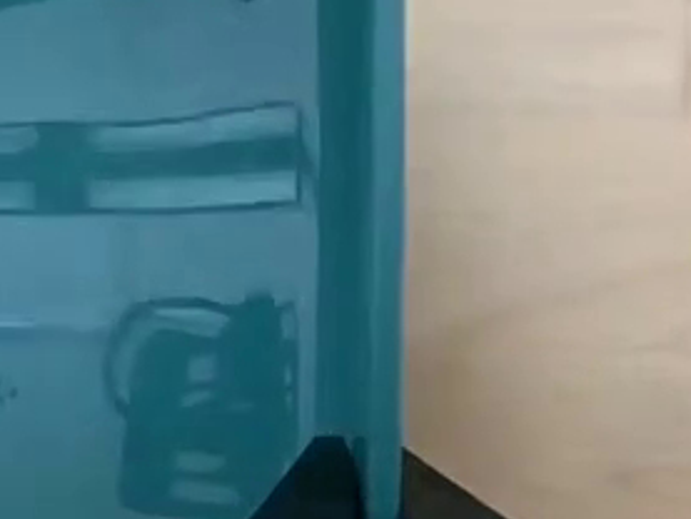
- How far is the surface at x=502, y=320 to the surface at x=532, y=280?
- 1.0 cm.
- How far is the surface at x=657, y=53 to the surface at x=687, y=13?
- 0.9 cm.
- How far is the surface at x=183, y=505 to the surface at x=78, y=353?
- 3.7 cm.
- Where along the depth axis is the surface at x=183, y=505, counting from the camera?
- 15.4 cm.
- What's the depth of the surface at x=592, y=385 in this frame?
- 16.2 cm.
- How far back from the lens is the surface at x=532, y=280?
- 16.5 cm.
